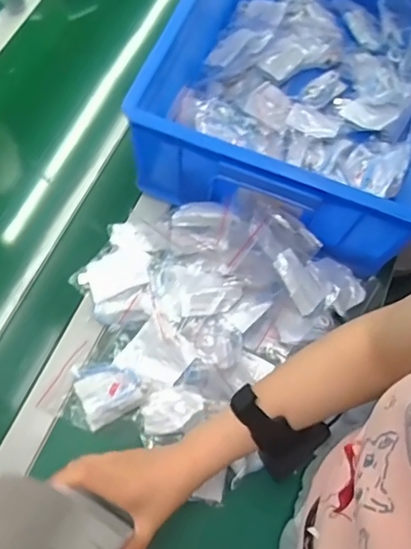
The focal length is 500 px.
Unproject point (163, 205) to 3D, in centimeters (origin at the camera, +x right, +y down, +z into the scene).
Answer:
(-5.9, -9.2, 66.7)

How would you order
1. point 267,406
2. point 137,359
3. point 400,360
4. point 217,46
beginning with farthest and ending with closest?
1. point 217,46
2. point 137,359
3. point 267,406
4. point 400,360

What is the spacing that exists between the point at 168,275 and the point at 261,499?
0.266 meters

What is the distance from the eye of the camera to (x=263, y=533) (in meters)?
0.523

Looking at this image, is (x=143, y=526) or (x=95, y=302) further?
(x=95, y=302)

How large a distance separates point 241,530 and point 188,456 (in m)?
0.130

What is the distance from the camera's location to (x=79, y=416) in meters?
0.557

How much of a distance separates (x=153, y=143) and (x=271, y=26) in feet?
1.050

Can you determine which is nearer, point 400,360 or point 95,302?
point 400,360

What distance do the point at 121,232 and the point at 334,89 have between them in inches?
14.73

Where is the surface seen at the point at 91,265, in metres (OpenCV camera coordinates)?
(-0.143, -0.012, 0.619)

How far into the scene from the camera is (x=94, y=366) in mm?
566

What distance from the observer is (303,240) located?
1.922 feet

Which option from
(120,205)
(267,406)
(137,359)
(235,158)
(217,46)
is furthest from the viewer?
(217,46)

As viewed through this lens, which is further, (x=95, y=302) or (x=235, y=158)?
(x=95, y=302)

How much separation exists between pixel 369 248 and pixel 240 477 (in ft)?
0.977

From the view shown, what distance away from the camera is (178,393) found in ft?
1.822

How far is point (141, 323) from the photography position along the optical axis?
1.936 feet

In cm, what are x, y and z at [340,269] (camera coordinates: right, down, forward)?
(16.6, -0.7, 63.0)

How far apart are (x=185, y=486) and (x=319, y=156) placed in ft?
1.466

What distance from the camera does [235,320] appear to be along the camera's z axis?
0.567 metres

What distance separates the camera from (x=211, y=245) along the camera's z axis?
23.09 inches

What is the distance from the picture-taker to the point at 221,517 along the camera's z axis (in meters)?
0.532
